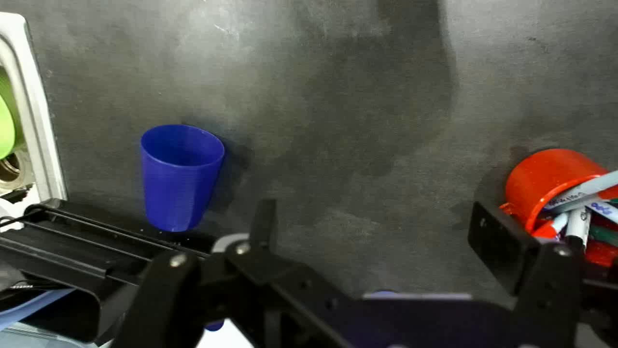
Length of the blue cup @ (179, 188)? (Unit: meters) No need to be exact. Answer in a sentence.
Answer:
Tip to tip, the blue cup @ (179, 188) measures about 0.12 meters.
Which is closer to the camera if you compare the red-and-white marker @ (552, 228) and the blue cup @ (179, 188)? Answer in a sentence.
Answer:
Between the blue cup @ (179, 188) and the red-and-white marker @ (552, 228), the nearer to the camera turns out to be the red-and-white marker.
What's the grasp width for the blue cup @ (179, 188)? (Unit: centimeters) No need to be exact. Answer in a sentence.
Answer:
For the blue cup @ (179, 188), the width is 8 centimeters.
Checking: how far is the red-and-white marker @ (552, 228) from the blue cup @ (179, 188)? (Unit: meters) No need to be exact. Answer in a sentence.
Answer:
From the red-and-white marker @ (552, 228) to the blue cup @ (179, 188) it is 0.34 meters.
